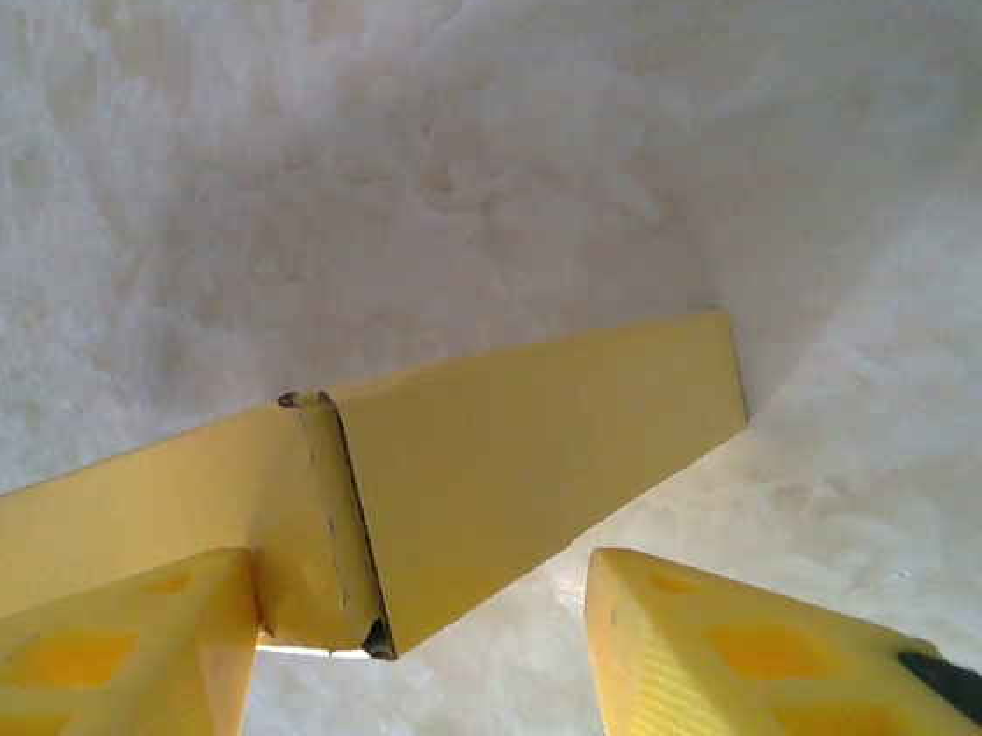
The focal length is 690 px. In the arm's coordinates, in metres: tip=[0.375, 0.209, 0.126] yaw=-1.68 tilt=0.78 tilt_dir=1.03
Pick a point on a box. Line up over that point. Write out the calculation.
Box: at (526, 475)
Where the gripper would land: (424, 583)
Error right in the picture ~ 0.002 m
Error up in the picture ~ 0.010 m
Picture right, in the arm's axes = (cos(yaw), sin(yaw)) = (cos(-1.68), sin(-1.68)) = (-0.109, -0.994)
Picture up, in the arm's axes = (-sin(yaw), cos(yaw)) = (0.994, -0.109)
Move = error right * picture right + error up * picture up = 0.002 * (-0.109, -0.994) + 0.010 * (0.994, -0.109) = (0.010, -0.003) m
Goal = tip + move = (0.375, 0.209) + (0.010, -0.003) = (0.385, 0.206) m
Length of the move = sqrt(0.010**2 + (-0.003)**2) = 0.010 m
Lined up already (within 0.02 m)? 0.010 < 0.02, so yes
